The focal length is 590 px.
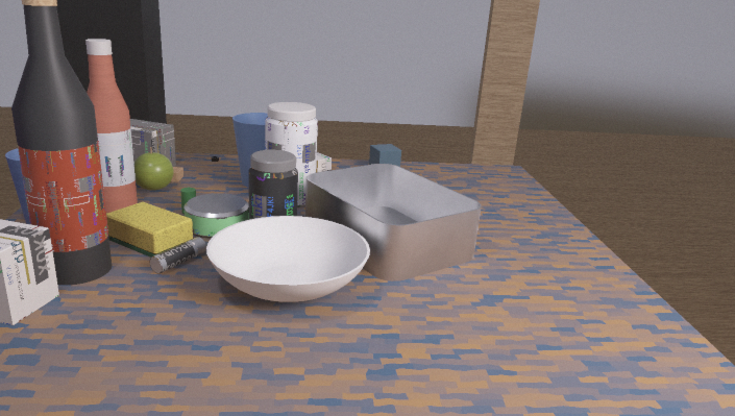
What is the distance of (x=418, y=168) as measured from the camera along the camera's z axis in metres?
1.12

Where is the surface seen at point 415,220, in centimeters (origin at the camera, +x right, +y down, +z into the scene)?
(7.0, 1.8, 86.8)

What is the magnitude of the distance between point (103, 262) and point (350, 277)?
0.921 ft

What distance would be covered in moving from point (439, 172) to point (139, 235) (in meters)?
0.58

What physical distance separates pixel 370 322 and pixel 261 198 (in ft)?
0.76

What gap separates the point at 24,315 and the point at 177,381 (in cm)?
19.1

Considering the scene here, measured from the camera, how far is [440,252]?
0.72 m

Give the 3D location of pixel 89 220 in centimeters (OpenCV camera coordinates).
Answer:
(-29.6, 1.3, 62.5)

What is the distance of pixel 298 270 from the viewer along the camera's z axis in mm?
694

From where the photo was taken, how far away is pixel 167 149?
100.9 cm

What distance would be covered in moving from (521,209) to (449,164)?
0.24 m

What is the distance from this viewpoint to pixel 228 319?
0.59 metres

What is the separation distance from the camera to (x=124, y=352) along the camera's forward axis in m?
0.53

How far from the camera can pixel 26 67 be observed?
57.3 cm

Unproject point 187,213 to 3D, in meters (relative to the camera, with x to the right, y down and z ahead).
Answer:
(-0.235, 0.007, 0.770)

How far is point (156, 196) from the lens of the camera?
89.9cm

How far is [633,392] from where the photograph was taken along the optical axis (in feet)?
1.73
